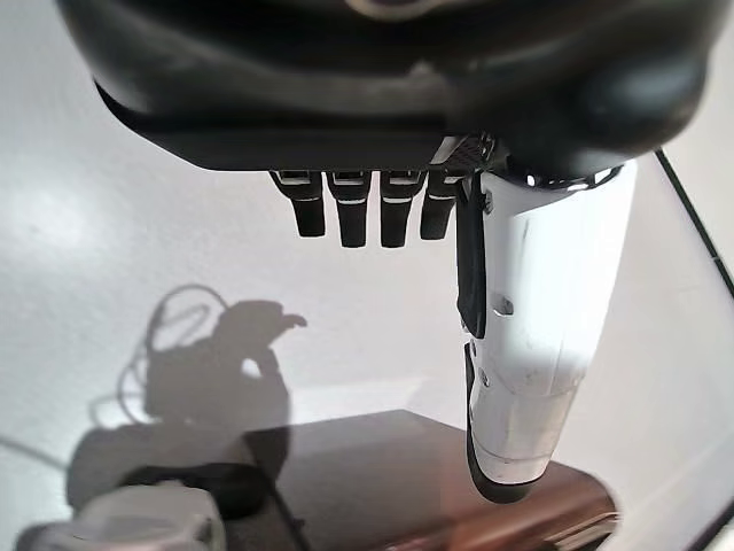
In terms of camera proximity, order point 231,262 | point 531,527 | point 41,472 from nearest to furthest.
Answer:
1. point 531,527
2. point 41,472
3. point 231,262

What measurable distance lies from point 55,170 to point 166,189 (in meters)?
0.143

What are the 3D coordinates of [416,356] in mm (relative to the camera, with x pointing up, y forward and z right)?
(-145, 623, 68)

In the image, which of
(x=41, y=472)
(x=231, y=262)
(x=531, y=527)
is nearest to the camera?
(x=531, y=527)

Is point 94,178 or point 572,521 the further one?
point 94,178

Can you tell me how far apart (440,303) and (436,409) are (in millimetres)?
182

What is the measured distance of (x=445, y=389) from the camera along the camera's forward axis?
619 mm

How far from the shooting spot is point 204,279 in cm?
55.2

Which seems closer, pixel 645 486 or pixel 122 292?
pixel 122 292

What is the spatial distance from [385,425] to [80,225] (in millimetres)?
521

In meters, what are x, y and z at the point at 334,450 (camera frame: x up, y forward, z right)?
(-0.253, 0.522, -0.058)

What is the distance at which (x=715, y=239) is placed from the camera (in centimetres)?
106.3

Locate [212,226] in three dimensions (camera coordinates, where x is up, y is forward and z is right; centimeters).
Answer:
(6.7, 58.6, -25.6)

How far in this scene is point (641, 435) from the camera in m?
0.749

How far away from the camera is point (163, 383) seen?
0.486 m

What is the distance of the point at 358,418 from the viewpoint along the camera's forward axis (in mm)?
552

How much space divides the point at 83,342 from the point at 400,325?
1.451ft

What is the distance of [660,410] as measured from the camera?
2.600 ft

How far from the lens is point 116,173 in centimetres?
56.5

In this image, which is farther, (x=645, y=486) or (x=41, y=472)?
(x=645, y=486)

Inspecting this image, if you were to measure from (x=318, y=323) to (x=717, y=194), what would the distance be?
1210 mm

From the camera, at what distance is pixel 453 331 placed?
666 mm

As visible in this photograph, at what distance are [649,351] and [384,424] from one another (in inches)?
26.23
